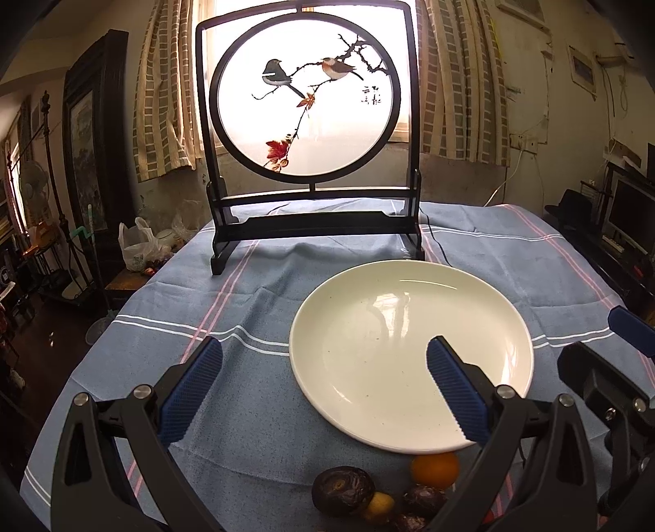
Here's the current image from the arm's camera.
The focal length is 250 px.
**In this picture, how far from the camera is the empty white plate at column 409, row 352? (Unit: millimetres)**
239 millimetres or so.

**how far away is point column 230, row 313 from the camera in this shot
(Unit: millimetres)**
That's 310 millimetres.

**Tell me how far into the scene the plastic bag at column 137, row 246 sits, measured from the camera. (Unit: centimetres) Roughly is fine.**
I'd say 90 centimetres.

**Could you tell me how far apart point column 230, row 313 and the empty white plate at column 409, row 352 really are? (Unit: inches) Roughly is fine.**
They're about 9 inches apart.

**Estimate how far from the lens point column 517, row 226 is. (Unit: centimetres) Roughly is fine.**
I'd say 49 centimetres.

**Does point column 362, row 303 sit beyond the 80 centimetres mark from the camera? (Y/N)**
N.

